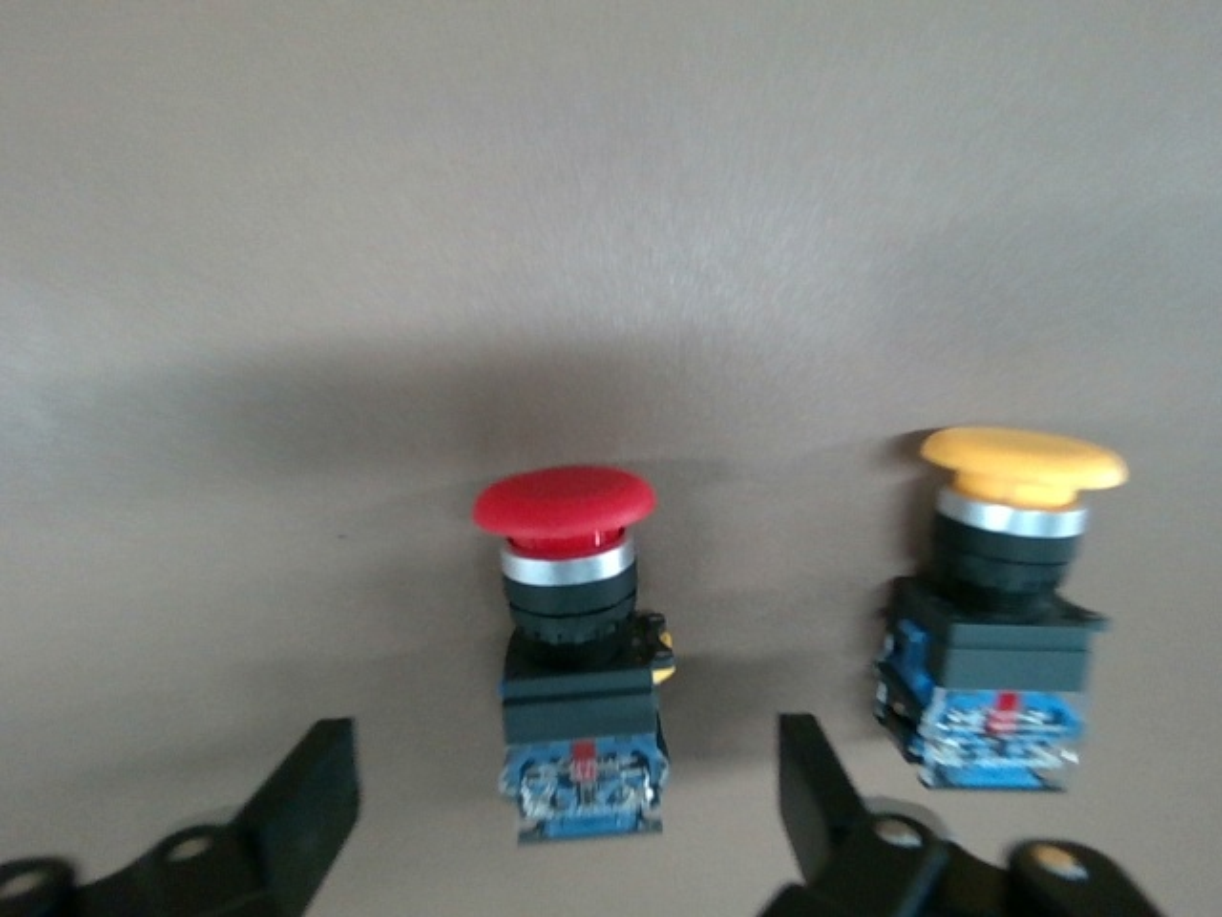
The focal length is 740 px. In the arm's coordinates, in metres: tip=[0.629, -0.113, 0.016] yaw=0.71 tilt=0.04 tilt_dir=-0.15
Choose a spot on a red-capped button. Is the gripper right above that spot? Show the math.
Red-capped button: pixel (569, 511)
Spot straight below the gripper: (566, 730)
Offset right in the image ≈ 0.002 m
Offset up in the image ≈ 0.052 m
Image right, in the arm's axes = (cos(yaw), sin(yaw)) = (cos(0.71), sin(0.71)) = (0.758, 0.652)
Image up, in the arm's axes = (-sin(yaw), cos(yaw)) = (-0.652, 0.758)
Move = offset right × image right + offset up × image up = 0.002 × (0.758, 0.652) + 0.052 × (-0.652, 0.758) = (-0.032, 0.041) m
New position = tip + move = (0.629, -0.113) + (-0.032, 0.041) = (0.597, -0.072) m
Length of the move = √((-0.032)² + 0.041²) = 0.052 m
Lined up (within 0.02 m)? 0.052 ≥ 0.02, so no
